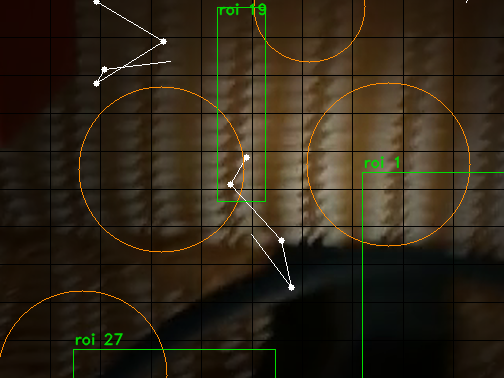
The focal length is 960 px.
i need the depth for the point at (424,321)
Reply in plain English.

I'd say 206 millimetres.

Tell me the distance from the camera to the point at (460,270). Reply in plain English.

Roughly 202 millimetres from the viewpoint.

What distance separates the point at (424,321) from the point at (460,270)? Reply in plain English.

They're about 14 millimetres apart.

